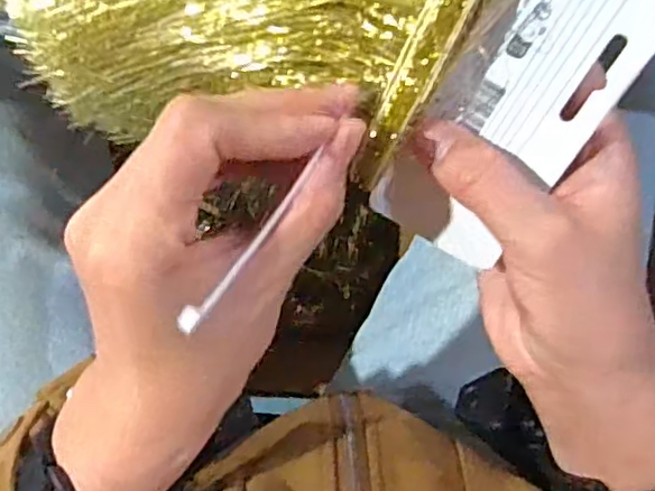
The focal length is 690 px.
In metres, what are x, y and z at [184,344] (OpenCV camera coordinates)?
(-0.046, 0.031, 0.219)

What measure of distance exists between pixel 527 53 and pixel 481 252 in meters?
0.078

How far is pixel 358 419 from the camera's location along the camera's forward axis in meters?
0.332

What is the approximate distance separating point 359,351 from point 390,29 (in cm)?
32.2

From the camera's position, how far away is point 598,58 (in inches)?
9.06

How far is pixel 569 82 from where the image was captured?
237 millimetres

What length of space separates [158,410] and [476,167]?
0.452 feet

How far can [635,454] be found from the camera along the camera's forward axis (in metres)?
0.262

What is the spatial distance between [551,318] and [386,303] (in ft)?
0.961

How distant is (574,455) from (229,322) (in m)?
0.157

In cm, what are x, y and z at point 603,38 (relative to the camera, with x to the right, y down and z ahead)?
(9.0, -6.8, 22.7)

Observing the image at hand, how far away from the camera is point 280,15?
24.9 centimetres

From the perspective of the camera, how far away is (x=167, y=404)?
23.6 centimetres

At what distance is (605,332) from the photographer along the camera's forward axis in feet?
0.793

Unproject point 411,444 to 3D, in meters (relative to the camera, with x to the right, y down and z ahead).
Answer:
(0.038, 0.090, 0.317)

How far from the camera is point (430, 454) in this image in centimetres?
31.2

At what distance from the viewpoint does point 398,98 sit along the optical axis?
23.9 cm
